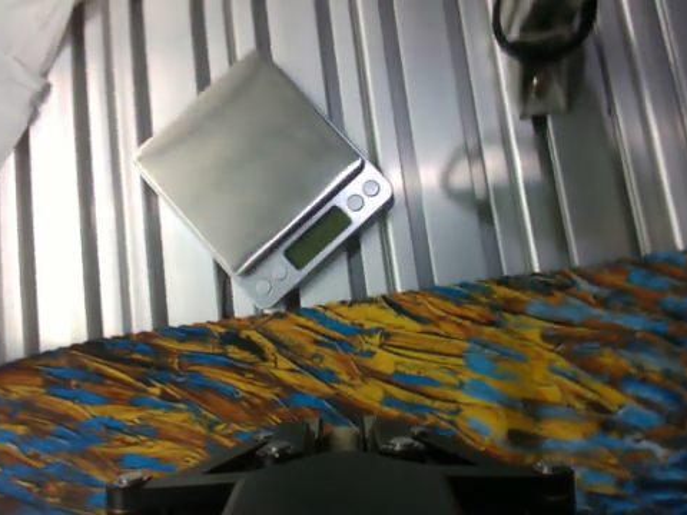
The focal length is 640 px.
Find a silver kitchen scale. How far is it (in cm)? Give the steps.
Location: (276, 190)
Endpoints: (195, 102), (331, 252)
Size in pixels = √((331 − 195)² + (252 − 102)²) = 202 px
Physical size ≈ 12.1 cm
Distance = focal length × physical size ÷ size in pixels = 640 × 12.1 ÷ 202 = 38.3 cm
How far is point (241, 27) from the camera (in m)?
0.41
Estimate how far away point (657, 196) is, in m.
0.37
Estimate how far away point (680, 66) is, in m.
0.38
